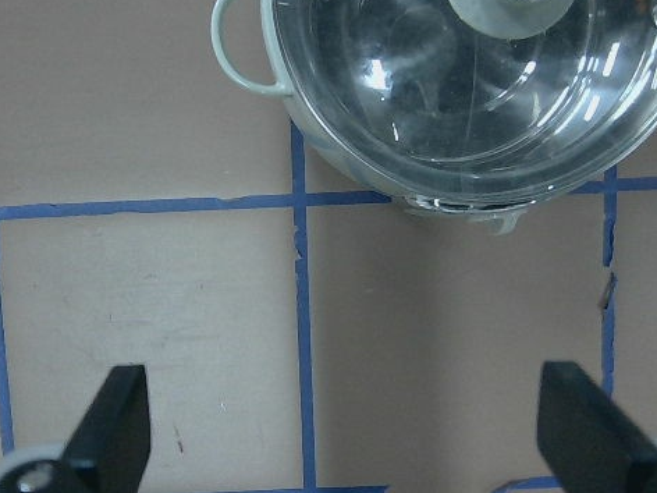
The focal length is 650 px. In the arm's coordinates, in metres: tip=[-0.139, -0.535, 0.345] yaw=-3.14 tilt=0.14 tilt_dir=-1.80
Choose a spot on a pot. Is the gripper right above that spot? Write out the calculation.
Pot: pixel (473, 48)
Spot straight below the gripper: (307, 240)
Offset right in the image ≈ 0.111 m
Offset up in the image ≈ 0.134 m
Image right, in the arm's axes = (cos(yaw), sin(yaw)) = (cos(-3.14), sin(-3.14)) = (-1.000, -0.002)
Image up, in the arm's axes = (-sin(yaw), cos(yaw)) = (0.002, -1.000)
Move = offset right × image right + offset up × image up = 0.111 × (-1.000, -0.002) + 0.134 × (0.002, -1.000) = (-0.111, -0.134) m
Target = tip + move = (-0.139, -0.535) + (-0.111, -0.134) = (-0.250, -0.669) m
Distance to move = √((-0.111)² + (-0.134)²) = 0.174 m
Lined up (within 0.02 m)? 0.174 ≥ 0.02, so no
